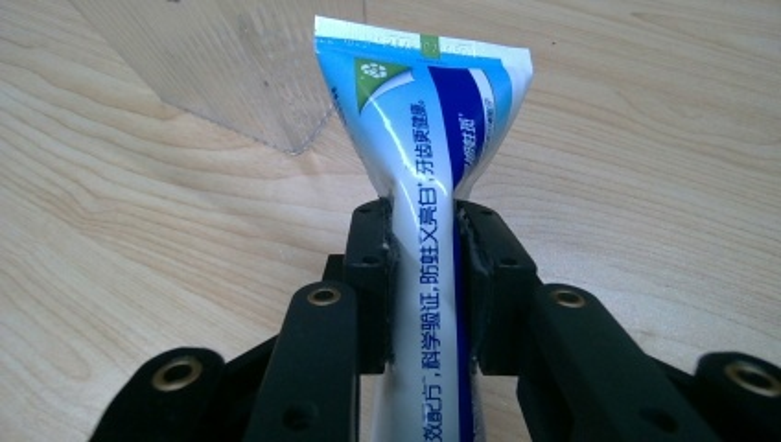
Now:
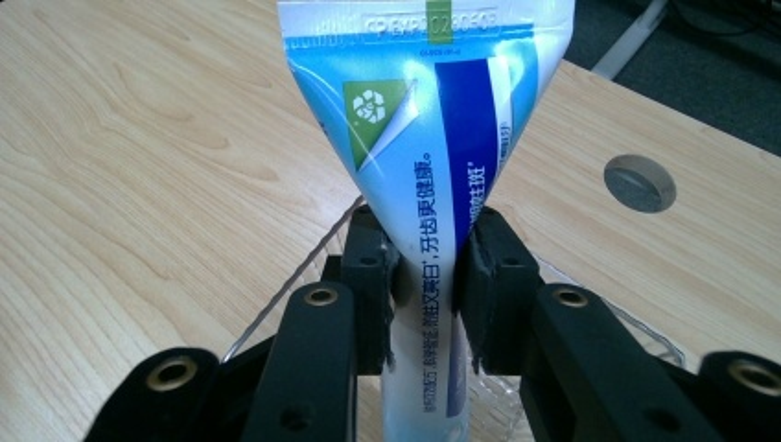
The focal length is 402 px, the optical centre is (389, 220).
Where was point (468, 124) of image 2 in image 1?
moved
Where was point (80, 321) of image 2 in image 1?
out of view
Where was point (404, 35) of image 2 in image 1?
moved
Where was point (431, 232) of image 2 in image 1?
moved
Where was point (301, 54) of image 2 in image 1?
moved
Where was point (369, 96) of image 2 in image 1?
moved
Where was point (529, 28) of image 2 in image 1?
moved
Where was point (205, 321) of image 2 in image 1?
[70, 68]
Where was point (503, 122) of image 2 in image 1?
moved
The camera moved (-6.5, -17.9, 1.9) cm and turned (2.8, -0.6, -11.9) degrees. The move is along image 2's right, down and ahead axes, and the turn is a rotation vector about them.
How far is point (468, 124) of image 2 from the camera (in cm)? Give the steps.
Same point in image 1: it moved, so can't triangulate
Depth ≈ 7.5 cm
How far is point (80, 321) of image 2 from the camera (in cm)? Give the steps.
Same point in image 1: out of view, so can't triangulate
Depth ≈ 23.2 cm
